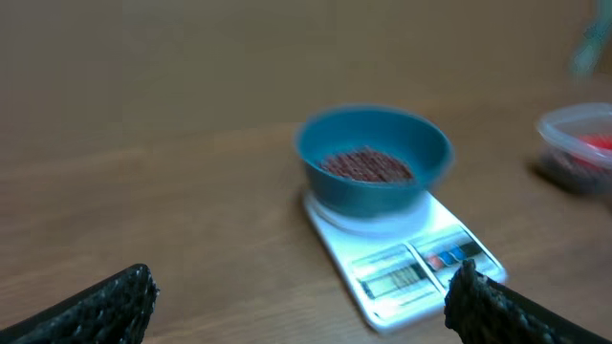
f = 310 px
[request] What's the camera's distance to the white scale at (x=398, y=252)?
[reply] 0.319 m
[request] Left or right: which way must the jaws travel to line up with the white scale?
[reply] right
[request] how far is the blue bowl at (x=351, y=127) off the gripper centerline, left or right?
[reply] right: 0.059 m
[request] Would a 0.75 m advance of the TCP along its approach vector fall short of the blue bowl?
[reply] no
